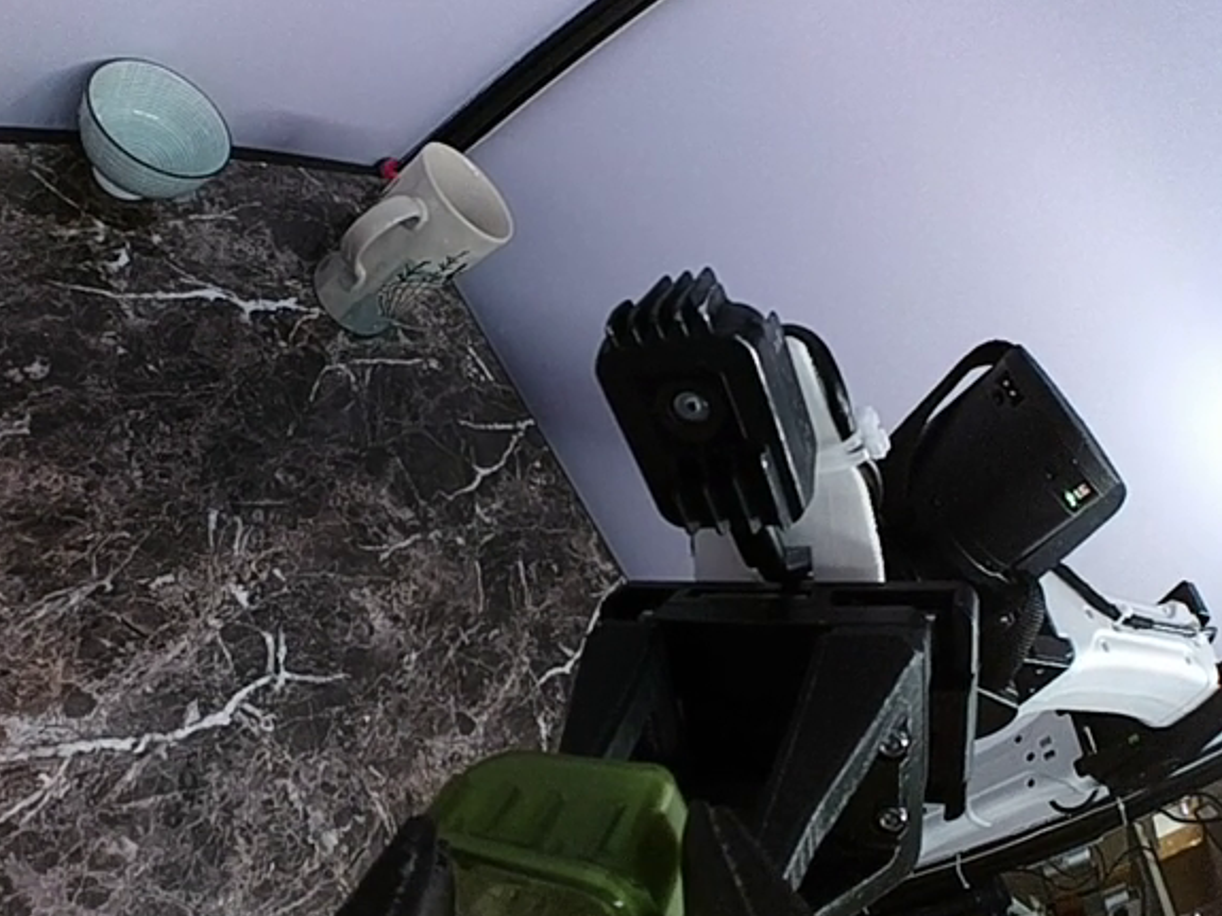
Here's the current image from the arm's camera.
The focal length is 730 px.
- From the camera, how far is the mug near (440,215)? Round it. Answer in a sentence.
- The mug near (440,215) sits 46 cm from the camera.
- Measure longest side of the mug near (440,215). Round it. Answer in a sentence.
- The actual length of the mug near (440,215) is close to 16 cm.
